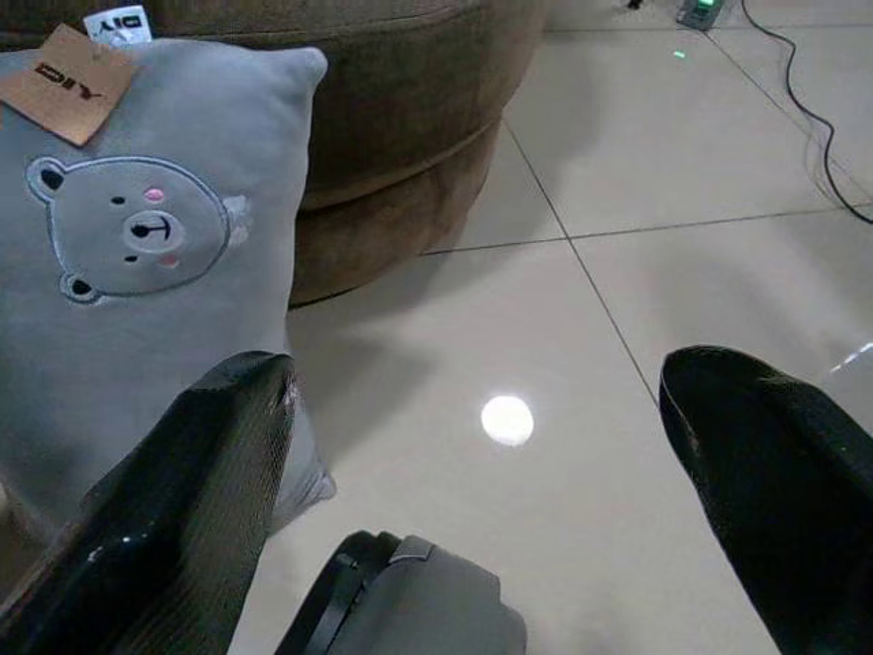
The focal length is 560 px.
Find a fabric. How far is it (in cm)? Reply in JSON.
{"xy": [778, 463], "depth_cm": 7.0}
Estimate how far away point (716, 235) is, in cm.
85.5
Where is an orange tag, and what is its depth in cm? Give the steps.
Location: (77, 78)
Edge pixels: (39, 123), (91, 41)
Apparent span = sqrt((91 - 39)**2 + (123 - 41)**2) = 97 px
True span ~ 4.4 cm
Distance from the camera = focal length * true span / apparent span = 560 * 4.4 / 97 = 25.4 cm
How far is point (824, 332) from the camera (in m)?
0.78
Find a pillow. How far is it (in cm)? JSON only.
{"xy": [146, 238], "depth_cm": 27.8}
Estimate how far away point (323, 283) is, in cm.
61.2
